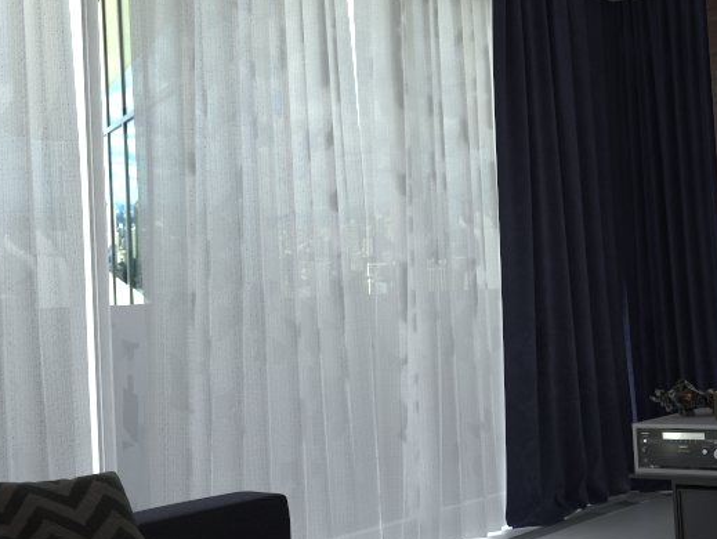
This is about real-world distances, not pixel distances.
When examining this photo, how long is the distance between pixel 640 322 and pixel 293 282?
8.24 feet

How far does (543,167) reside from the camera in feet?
19.0

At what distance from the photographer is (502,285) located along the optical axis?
5.44m

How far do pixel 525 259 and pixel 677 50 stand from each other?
1.47 meters

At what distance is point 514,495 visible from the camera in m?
5.46

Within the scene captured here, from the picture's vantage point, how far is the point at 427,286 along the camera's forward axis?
504 cm

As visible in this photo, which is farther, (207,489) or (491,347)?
(491,347)

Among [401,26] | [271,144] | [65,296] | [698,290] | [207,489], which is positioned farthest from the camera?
[698,290]

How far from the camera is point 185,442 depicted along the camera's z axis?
3982mm

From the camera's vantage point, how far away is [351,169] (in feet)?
15.5

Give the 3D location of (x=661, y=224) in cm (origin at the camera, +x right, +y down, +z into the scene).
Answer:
(155, -23, 618)

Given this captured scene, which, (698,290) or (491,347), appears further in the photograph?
(698,290)

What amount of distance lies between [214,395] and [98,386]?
1.38ft

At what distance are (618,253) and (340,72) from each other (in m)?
2.24

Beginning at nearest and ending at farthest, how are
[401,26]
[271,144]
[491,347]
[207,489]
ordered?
1. [207,489]
2. [271,144]
3. [401,26]
4. [491,347]

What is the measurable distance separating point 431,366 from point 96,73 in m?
1.86

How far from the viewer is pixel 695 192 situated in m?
6.10

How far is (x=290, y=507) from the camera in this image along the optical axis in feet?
14.3

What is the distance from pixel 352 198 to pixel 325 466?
40.5 inches

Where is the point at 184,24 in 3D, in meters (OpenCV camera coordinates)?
(-0.57, -0.81, 4.06)

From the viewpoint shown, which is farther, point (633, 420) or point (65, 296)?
point (633, 420)

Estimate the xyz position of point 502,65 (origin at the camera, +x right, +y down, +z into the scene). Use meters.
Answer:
(0.66, -0.93, 5.54)

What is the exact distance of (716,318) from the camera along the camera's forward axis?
237 inches
